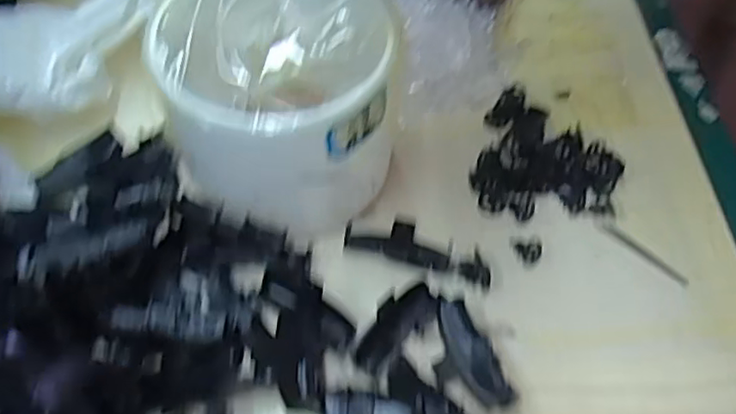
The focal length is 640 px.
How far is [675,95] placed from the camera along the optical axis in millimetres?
303

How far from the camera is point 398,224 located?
25.9 cm

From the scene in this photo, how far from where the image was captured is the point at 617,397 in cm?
22.3

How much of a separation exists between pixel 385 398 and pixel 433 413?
1.7 cm

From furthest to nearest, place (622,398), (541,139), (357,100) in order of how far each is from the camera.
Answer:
(541,139), (622,398), (357,100)

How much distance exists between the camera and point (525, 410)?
22.0 cm

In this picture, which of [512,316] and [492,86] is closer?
[512,316]

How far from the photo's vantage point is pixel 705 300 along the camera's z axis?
0.242 metres

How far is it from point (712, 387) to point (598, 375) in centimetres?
4.0

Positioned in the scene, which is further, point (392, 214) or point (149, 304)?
point (392, 214)

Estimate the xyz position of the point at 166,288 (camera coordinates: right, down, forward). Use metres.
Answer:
(-0.071, 0.029, 0.223)

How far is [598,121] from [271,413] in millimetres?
192

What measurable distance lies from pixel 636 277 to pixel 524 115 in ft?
0.287

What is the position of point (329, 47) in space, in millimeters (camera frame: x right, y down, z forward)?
(-13, -56, 222)

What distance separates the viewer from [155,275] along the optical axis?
0.225 metres

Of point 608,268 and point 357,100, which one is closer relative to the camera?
point 357,100

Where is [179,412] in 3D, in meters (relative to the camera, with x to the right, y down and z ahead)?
(-0.063, 0.068, 0.212)

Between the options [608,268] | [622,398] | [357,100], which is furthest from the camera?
[608,268]

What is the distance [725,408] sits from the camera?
0.725 feet

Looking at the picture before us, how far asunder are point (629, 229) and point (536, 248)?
42 mm

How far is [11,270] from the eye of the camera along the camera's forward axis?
0.706 feet

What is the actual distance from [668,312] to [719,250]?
0.127 ft

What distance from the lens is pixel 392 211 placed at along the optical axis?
0.857 feet
